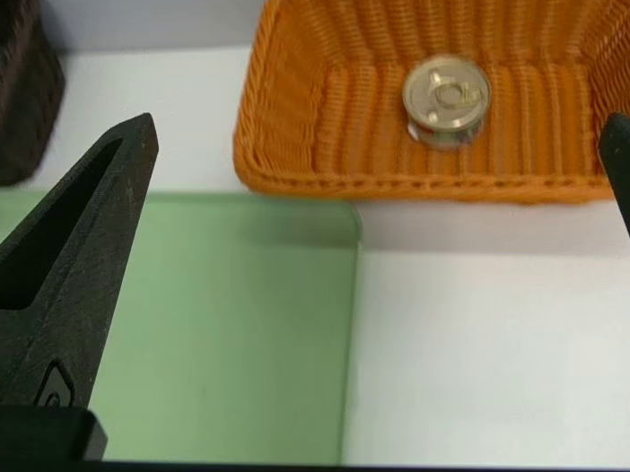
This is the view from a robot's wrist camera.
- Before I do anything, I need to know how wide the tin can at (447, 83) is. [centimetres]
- 6.4 cm
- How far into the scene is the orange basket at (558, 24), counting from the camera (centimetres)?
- 46.3 cm
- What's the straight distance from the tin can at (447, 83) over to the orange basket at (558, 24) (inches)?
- 4.1 in
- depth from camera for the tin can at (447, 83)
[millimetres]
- 452 mm
